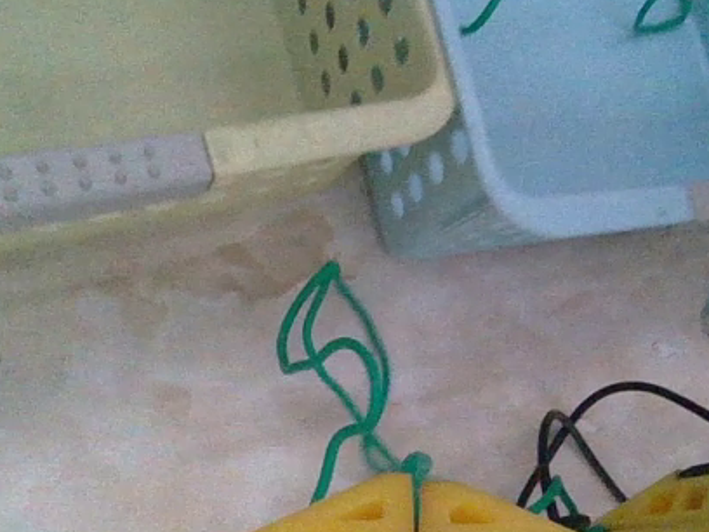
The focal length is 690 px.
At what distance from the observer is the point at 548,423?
23.9cm

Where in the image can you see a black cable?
(631,388)

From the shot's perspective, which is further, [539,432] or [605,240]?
[605,240]

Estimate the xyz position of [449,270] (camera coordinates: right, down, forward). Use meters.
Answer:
(0.035, 0.002, 0.246)

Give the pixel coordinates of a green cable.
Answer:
[336,350]

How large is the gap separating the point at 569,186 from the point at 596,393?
8.3 centimetres

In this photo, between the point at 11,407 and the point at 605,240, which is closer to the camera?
the point at 11,407

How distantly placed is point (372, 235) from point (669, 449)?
14.5 centimetres

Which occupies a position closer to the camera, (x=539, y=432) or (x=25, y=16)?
(x=25, y=16)

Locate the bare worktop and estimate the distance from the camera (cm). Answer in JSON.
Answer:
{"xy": [75, 364], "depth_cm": 20.0}

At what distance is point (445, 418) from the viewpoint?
0.232 meters

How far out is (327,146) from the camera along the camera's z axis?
0.150 m

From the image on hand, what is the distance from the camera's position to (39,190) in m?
0.129

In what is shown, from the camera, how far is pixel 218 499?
7.99 inches

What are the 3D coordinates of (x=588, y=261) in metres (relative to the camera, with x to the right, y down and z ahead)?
(0.094, -0.002, 0.268)

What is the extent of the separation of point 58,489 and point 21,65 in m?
0.125

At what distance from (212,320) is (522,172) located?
0.430 feet

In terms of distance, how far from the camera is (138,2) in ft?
0.757

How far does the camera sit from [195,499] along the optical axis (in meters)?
0.201

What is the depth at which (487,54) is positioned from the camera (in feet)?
0.892
